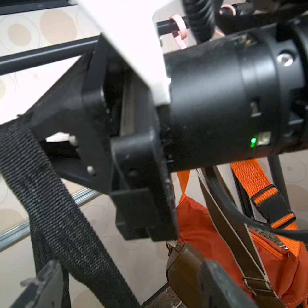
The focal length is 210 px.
| farther one between pixel (x=103, y=87) and pixel (x=265, y=262) | pixel (x=265, y=262) |
| farther one between pixel (x=61, y=10) and pixel (x=272, y=31) | pixel (x=61, y=10) |
| farther one between pixel (x=11, y=92) and pixel (x=101, y=109) | pixel (x=11, y=92) |
| pixel (x=80, y=104) z-depth (m) | 0.08 |
| est. distance pixel (x=61, y=10) to pixel (x=103, y=87) (m) | 0.69 |
| line length pixel (x=265, y=262) to pixel (x=80, y=104) (m) | 0.46 |
